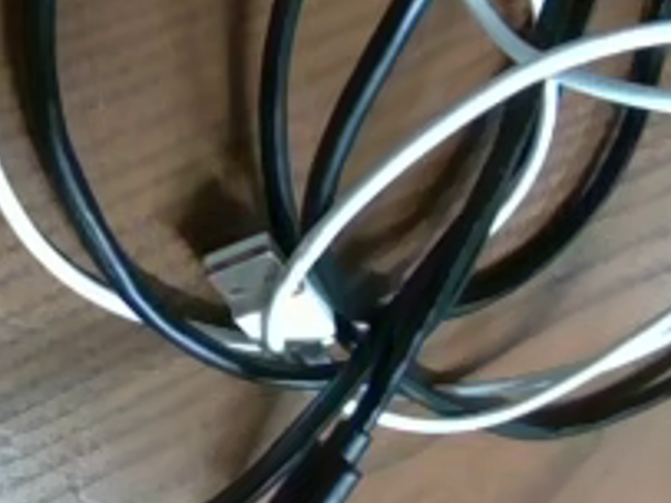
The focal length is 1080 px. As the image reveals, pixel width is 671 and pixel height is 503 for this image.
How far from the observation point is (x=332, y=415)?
0.619 ft

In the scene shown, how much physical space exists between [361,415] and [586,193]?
0.08 metres

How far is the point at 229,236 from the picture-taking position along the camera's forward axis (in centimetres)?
18.8

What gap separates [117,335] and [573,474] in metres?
0.13

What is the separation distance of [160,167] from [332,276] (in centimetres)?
4.1

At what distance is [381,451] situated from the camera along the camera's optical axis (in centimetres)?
22.2

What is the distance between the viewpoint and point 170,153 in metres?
0.18

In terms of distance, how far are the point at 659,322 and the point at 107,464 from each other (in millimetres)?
146

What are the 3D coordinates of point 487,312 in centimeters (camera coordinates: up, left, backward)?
(-1.3, -3.0, -23.4)

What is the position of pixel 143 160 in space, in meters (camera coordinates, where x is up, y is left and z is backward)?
(0.015, 0.032, -0.174)

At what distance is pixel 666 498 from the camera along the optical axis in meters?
0.29

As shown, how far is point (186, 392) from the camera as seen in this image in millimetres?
188

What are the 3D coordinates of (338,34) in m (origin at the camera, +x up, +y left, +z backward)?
(0.038, 0.000, -0.195)

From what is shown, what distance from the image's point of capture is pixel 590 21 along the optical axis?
0.776 feet

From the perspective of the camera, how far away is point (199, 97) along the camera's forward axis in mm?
179

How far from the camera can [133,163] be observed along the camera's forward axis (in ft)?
0.57
